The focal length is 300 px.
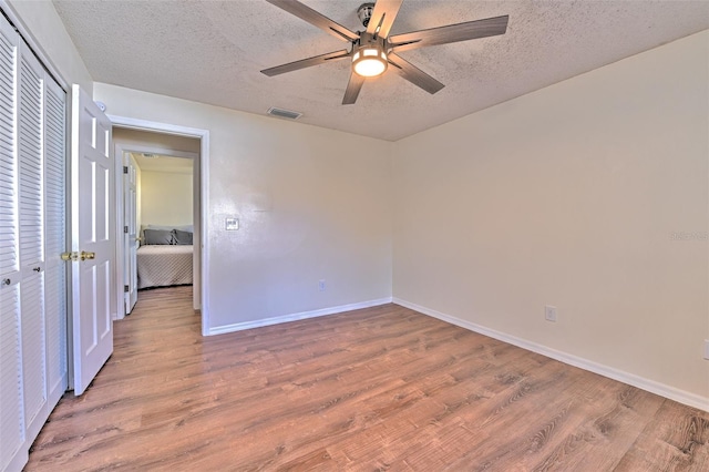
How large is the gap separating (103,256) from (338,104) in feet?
7.77

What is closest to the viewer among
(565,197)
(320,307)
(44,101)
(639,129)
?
(44,101)

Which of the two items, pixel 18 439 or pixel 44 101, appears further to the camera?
pixel 44 101

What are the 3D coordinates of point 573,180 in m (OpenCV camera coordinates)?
(1.75, -0.45, 2.38)

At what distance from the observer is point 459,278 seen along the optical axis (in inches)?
131

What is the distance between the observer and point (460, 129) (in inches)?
129

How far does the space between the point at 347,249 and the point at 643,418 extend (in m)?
2.92

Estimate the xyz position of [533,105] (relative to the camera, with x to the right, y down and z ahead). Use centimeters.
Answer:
(158, -115, 262)

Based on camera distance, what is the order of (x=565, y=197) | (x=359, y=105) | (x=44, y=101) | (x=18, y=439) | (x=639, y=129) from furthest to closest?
1. (x=359, y=105)
2. (x=565, y=197)
3. (x=639, y=129)
4. (x=44, y=101)
5. (x=18, y=439)

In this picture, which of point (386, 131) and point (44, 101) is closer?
point (44, 101)

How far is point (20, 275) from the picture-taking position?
4.46 ft

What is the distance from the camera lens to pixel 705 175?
180 centimetres

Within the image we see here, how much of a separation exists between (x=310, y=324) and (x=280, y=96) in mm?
2355

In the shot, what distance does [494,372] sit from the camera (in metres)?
2.25

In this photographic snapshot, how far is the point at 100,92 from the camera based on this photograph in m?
2.50

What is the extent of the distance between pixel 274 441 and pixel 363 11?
7.62 feet

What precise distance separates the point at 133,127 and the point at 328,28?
222cm

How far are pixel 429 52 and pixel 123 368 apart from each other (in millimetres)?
3243

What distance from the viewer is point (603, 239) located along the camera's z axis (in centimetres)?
223

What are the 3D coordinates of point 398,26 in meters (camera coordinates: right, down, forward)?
(0.26, -1.24, 1.76)

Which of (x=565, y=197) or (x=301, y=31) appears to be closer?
(x=301, y=31)

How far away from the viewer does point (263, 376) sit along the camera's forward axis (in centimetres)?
220

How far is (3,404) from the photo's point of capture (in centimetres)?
121
